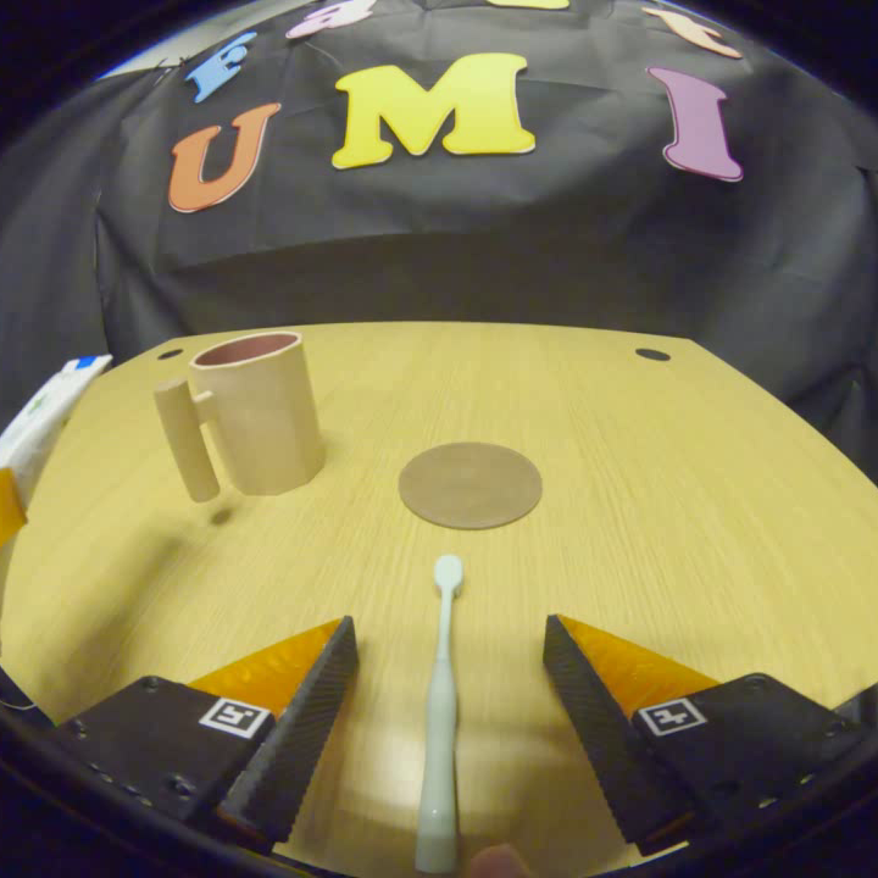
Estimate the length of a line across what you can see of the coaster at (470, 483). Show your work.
Actual size ≈ 9.2 cm
Edge pixels: (398, 485), (542, 485)
Size in pixels = 542 - 398 = 144 px
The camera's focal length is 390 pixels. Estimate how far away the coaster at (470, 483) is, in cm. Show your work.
Distance from the camera = focal length · actual size / size in pixels = 390 · 9.2 / 144 = 24.9 cm
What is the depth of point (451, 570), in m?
0.172
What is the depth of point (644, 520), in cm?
21.1
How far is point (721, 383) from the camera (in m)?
0.414
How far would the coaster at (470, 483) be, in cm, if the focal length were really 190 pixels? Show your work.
Distance from the camera = focal length · actual size / size in pixels = 190 · 9.2 / 144 = 12.1 cm
